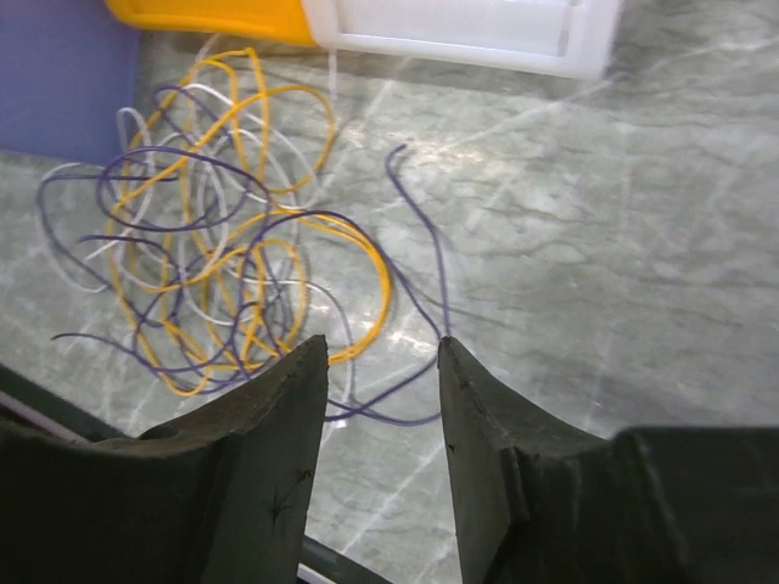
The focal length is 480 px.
Input: Measure the gap from the fingertips to the yellow bin at column 263, row 18. Answer in a sentence.
Output: Measured at the fingertips, my distance to the yellow bin at column 263, row 18 is 16.0cm.
